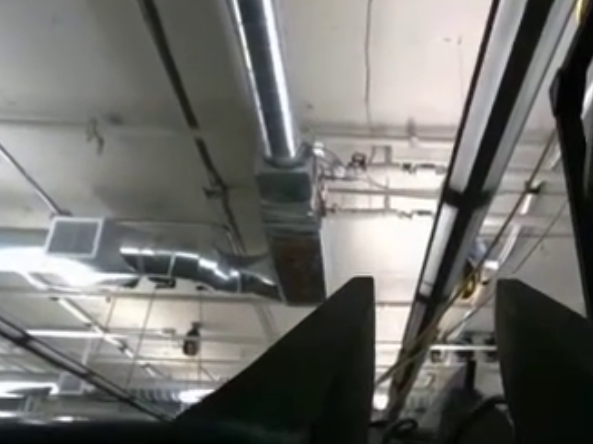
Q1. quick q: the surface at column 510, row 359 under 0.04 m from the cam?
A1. No.

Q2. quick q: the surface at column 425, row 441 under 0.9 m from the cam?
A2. Yes.

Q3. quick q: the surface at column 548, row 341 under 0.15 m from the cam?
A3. Yes.

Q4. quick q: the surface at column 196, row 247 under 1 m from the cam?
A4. No.

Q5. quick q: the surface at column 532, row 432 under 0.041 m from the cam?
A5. No.

